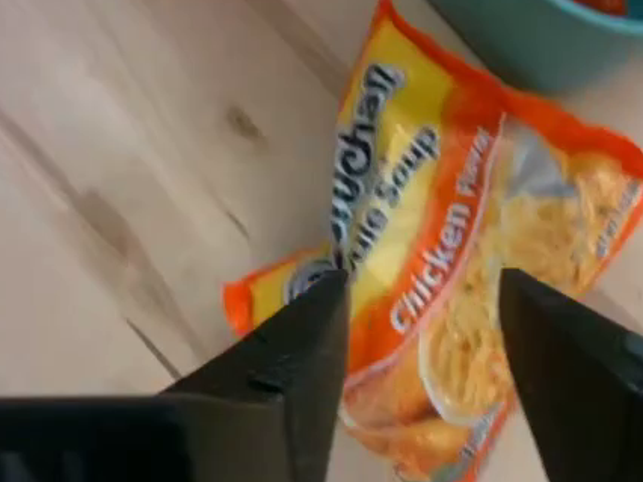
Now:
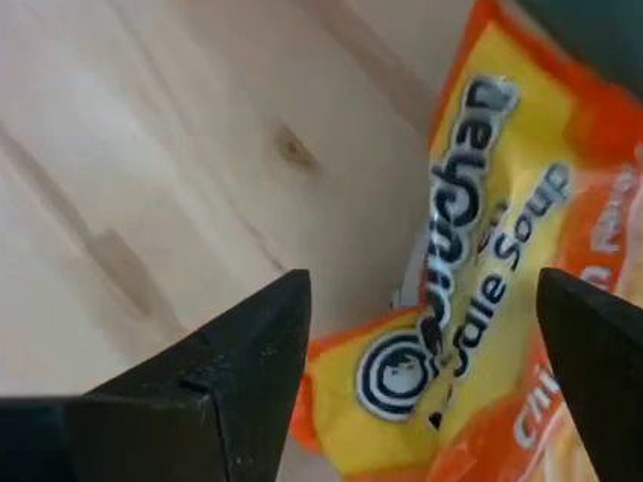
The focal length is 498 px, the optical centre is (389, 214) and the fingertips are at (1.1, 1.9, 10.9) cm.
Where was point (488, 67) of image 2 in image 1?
[381, 56]
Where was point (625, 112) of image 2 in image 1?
[489, 90]
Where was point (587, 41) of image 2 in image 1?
[472, 33]
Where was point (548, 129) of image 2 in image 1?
[426, 103]
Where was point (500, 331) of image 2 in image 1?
[380, 249]
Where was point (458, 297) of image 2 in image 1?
[353, 226]
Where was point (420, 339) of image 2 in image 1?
[331, 262]
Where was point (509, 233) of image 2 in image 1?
[387, 179]
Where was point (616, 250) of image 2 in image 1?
[475, 192]
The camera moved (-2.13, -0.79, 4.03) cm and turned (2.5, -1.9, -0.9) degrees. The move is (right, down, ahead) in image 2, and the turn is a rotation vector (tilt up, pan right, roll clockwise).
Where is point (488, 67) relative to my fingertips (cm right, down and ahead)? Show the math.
Match in image 1: (381, 56)
Lens distortion: small
Corrected for the turn = (381, 56) rotated by (-2.5, 1.9, 0.9) degrees = (400, 80)
Disparity in x = 400 - 488 = -88 px
Pixels from centre = 400 - 389 = 11 px
Depth = (focal length * move right - pixels from centre * move ahead) / disparity = (498 * (-2.13) - 11 * 4.03) / (-88) = (-1060.74 - 44.33) / (-88) = -1105.07 / (-88) = 12.6 cm
Right of the camera = (x - centre x) * depth / focal length = (488 - 389) * 12.6 / 498 = 2.5 cm
Down from the camera = (y - centre y) * depth / focal length = (67 - 214) * 12.6 / 498 = -3.7 cm
Offset = (right, down, depth) - fingertips = (2.5, -3.7, 12.6) - (1.1, 1.9, 10.9) = (1.4, -5.6, 1.7) cm
Is that point where the fingertips would close? no
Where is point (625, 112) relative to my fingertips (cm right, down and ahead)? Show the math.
Match in image 1: (489, 90)
Lens distortion: small
Corrected for the turn = (489, 90) rotated by (-2.5, 1.9, 0.9) degrees = (507, 114)
Disparity in x = 507 - 625 = -118 px
Pixels from centre = 507 - 389 = 118 px
Depth = (focal length * move right - pixels from centre * move ahead) / disparity = (498 * (-2.13) - 118 * 4.03) / (-118) = (-1060.74 - 475.54) / (-118) = -1536.28 / (-118) = 13.0 cm
Right of the camera = (x - centre x) * depth / focal length = (625 - 389) * 13.0 / 498 = 6.2 cm
Down from the camera = (y - centre y) * depth / focal length = (112 - 214) * 13.0 / 498 = -2.7 cm
Offset = (right, down, depth) - fingertips = (6.2, -2.7, 13.0) - (1.1, 1.9, 10.9) = (5.1, -4.6, 2.1) cm
Is that point where the fingertips would close? no
